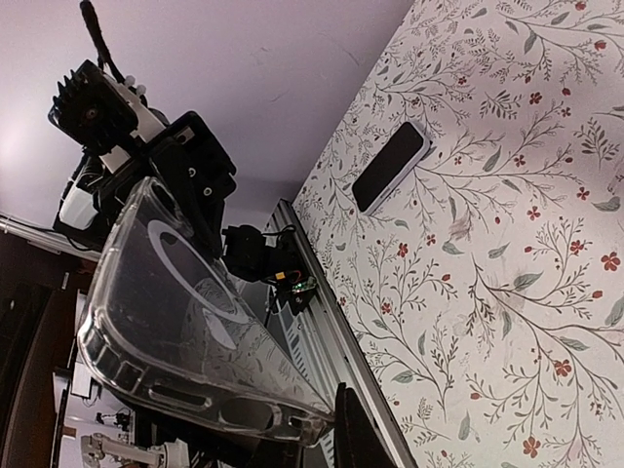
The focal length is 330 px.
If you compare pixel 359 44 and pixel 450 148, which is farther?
pixel 359 44

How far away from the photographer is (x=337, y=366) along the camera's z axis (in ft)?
1.476

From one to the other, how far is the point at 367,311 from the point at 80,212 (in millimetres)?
435

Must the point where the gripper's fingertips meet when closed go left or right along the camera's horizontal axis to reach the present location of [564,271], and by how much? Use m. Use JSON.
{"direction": "right", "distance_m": 0.216}

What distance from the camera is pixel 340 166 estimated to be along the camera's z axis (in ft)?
2.001

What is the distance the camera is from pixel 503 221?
11.80 inches

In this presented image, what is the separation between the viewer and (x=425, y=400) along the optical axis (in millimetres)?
312

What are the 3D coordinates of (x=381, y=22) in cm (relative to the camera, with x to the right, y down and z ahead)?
(15.1, -46.6, 62.7)

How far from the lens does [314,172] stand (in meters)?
0.696

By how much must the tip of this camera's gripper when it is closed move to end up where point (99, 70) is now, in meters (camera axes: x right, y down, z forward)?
(-0.115, -0.139, 0.044)

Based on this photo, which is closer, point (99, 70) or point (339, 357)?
point (99, 70)

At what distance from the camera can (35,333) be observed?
3.172m

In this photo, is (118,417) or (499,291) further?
(118,417)

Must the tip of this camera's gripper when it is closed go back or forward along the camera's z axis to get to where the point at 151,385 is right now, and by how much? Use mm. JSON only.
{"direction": "back", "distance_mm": 40}

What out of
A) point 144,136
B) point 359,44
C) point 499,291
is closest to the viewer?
point 144,136

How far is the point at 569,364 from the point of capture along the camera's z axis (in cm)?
20.1

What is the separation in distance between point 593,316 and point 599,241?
0.063 metres

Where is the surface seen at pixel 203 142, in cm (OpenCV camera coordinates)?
(-8.0, -6.5, 22.7)

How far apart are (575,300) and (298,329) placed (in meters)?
0.439

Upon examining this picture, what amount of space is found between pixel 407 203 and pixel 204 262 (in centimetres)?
33.5

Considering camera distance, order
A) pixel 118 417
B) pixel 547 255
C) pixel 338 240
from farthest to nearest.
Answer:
pixel 118 417 → pixel 338 240 → pixel 547 255

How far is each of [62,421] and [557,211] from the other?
13.001 feet

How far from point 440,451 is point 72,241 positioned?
2.014ft

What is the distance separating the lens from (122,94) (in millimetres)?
160

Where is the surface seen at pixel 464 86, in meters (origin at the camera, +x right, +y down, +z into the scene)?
(0.205, -0.199, 0.391)

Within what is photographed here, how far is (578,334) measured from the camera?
20.3cm

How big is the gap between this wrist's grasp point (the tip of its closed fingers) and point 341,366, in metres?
0.377
